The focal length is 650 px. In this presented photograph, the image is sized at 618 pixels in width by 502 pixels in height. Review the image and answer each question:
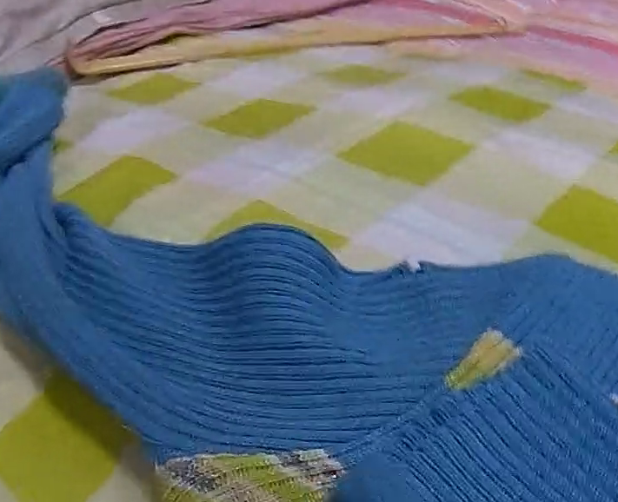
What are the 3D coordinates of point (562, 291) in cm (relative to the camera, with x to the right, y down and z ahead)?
(8.9, 1.3, 21.7)

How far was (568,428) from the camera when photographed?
167mm

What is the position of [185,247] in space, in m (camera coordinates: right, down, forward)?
(-0.051, -0.003, 0.266)

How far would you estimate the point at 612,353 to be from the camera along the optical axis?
193 mm

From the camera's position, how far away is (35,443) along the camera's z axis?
0.680 ft

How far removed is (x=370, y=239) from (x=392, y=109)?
5.66 inches

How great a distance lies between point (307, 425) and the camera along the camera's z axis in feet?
0.603

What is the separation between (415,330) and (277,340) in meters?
0.046

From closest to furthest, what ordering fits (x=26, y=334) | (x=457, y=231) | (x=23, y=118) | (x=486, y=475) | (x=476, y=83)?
1. (x=486, y=475)
2. (x=26, y=334)
3. (x=457, y=231)
4. (x=23, y=118)
5. (x=476, y=83)

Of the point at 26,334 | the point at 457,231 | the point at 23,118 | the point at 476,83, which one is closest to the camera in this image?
the point at 26,334

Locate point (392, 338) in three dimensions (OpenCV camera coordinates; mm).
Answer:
(27, 29, 210)

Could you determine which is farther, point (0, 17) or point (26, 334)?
point (0, 17)

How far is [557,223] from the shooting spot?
10.99 inches

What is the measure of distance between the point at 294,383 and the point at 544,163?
0.204 m

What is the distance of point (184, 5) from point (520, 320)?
1.629 feet

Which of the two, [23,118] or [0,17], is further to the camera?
[0,17]

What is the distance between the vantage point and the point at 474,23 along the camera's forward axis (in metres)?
0.638

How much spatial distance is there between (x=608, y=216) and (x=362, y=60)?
28.1 centimetres

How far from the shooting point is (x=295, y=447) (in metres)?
0.178

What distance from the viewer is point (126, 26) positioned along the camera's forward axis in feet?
1.755

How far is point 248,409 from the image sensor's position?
7.46 inches

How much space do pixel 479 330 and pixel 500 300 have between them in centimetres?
1.7

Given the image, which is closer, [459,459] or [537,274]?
[459,459]
